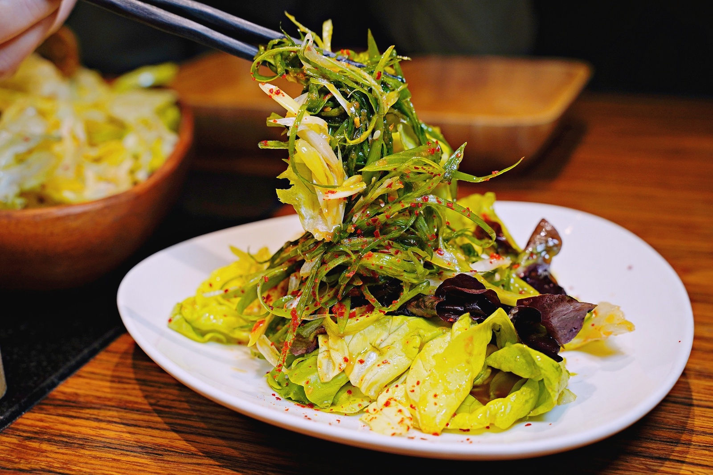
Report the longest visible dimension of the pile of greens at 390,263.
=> around 174 millimetres
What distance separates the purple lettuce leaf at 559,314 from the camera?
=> around 314 millimetres
